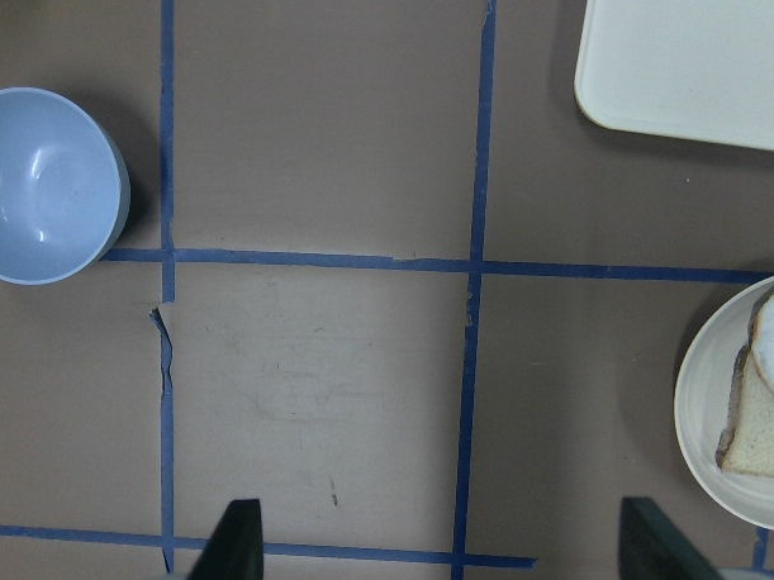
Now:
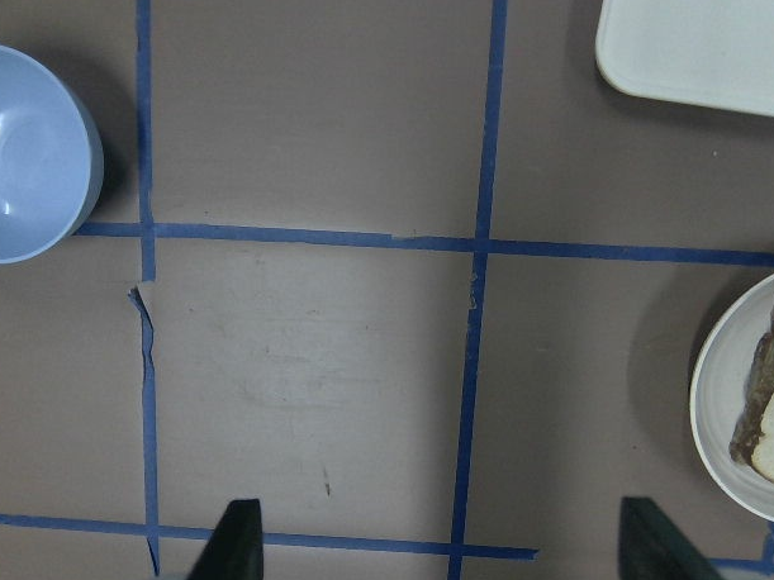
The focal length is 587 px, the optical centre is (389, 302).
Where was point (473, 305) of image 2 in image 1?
[469, 322]
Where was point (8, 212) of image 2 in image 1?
[42, 238]
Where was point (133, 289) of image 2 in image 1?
[154, 310]
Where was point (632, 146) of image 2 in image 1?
[612, 174]
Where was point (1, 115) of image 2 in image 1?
[38, 152]
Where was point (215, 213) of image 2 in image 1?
[231, 239]
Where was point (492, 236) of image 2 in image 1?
[485, 257]
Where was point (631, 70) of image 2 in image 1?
[607, 105]
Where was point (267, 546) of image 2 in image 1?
[277, 555]
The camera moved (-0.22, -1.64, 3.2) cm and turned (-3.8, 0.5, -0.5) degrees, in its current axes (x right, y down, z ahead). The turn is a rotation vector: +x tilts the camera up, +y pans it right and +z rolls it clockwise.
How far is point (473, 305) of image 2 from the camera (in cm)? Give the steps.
Match in image 1: (469, 322)
Lens distortion: small
Without the rotation = (469, 322) rotated by (3.8, -0.5, 0.5) degrees = (464, 284)
Disparity in y = 284 - 305 = -21 px
Pixels from centre = 284 - 302 = -18 px
Depth = (focal length · move down - pixels from centre · move ahead) / disparity = (587 · (-1.64) - (-18) · 3.2) / (-21) = (-962.68 - (-57.6)) / (-21) = -905.08 / (-21) = 43.1 cm
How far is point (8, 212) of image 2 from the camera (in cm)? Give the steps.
Match in image 1: (42, 238)
Lens distortion: small
Without the rotation = (42, 238) rotated by (3.8, -0.5, 0.5) degrees = (32, 195)
Disparity in x = 32 - 8 = 24 px
Pixels from centre = 32 - 389 = -357 px
Depth = (focal length · move right - pixels from centre · move ahead) / disparity = (587 · (-0.22) - (-357) · 3.2) / 24 = (-129.14 - (-1142.4)) / 24 = 1013.26 / 24 = 42.2 cm
